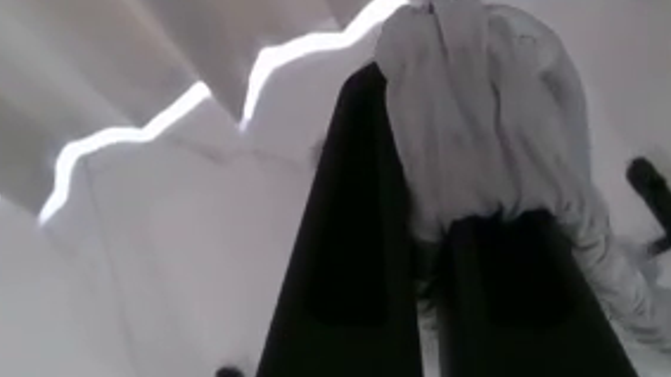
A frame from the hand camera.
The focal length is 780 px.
So how far away from us is the point at x=79, y=138 in this picture?
A: 0.9 metres
B: 1.5 metres
Answer:
B
From this vantage point, how far off is the point at x=224, y=243?
A: 0.7 metres
B: 2.6 metres
C: 0.4 metres
D: 1.3 metres
Answer:
D
Estimate the distance from the camera to the point at x=183, y=328.
A: 0.8 metres
B: 1.3 metres
C: 4.0 metres
D: 2.3 metres
Answer:
B
At what distance from the camera does the point at x=84, y=333 appear?
A: 1.4 metres
B: 0.8 metres
C: 2.2 metres
Answer:
A
